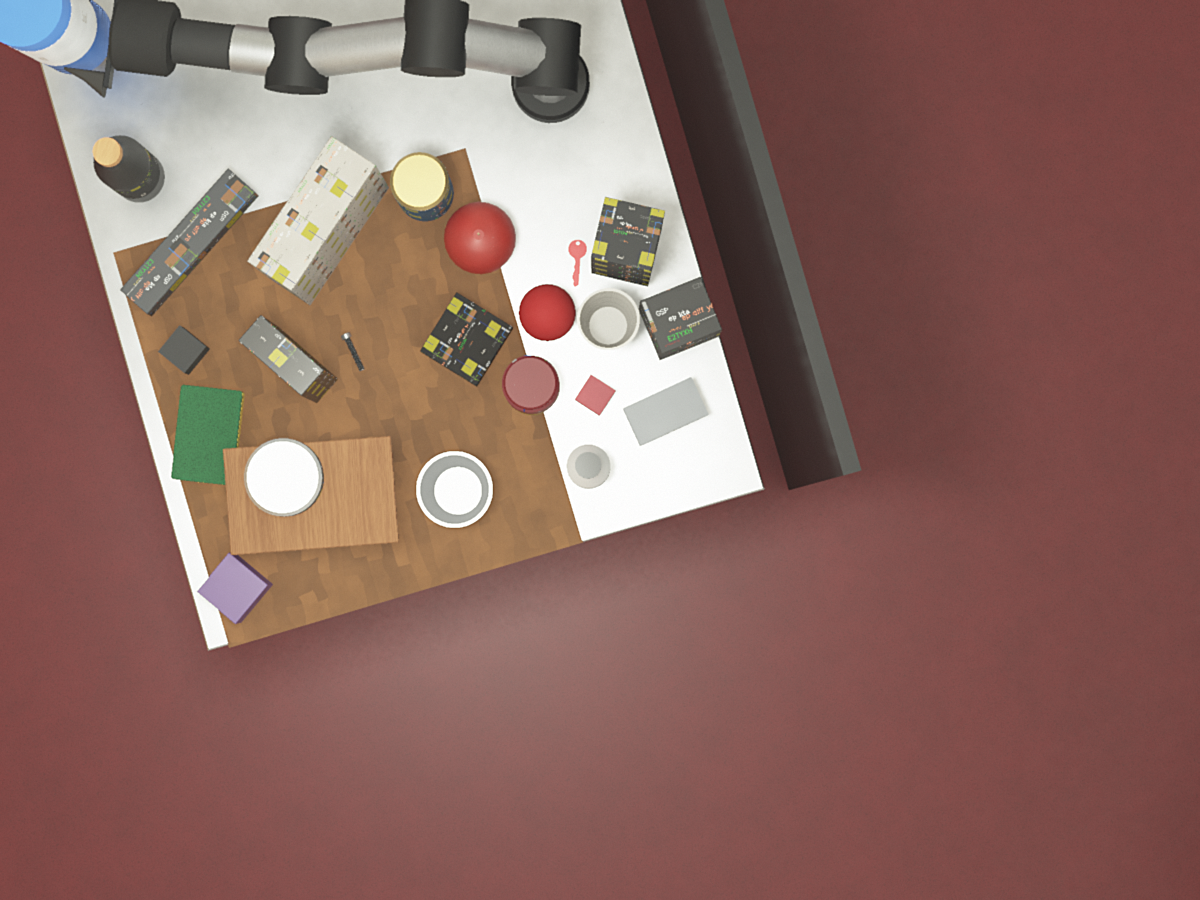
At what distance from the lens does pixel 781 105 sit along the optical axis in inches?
165.37

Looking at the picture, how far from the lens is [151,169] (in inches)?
133.82

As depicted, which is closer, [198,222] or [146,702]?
[198,222]

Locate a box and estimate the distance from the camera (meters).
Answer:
(466,339), 3.464 meters

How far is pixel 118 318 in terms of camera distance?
3497mm

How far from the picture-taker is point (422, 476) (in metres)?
3.404

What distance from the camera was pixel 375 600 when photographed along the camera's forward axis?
11.436 feet

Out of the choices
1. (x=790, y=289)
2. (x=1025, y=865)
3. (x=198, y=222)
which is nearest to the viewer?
(x=790, y=289)

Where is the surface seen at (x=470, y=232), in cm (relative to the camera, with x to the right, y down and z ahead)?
(-14.7, -24.7, 342.3)

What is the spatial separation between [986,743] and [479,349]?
3.636ft

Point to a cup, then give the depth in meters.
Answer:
[608,319], 3.493 meters

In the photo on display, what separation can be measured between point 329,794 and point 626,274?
3.610ft

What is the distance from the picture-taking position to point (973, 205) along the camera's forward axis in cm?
419.6

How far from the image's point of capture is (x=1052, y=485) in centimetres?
418.4

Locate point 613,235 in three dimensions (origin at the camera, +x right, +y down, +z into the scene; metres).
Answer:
(0.015, -0.235, 3.302)

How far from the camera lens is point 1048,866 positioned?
13.675 feet

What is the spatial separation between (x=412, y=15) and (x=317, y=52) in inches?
4.69

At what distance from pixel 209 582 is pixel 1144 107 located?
5.117 ft

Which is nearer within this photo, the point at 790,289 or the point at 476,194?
the point at 790,289
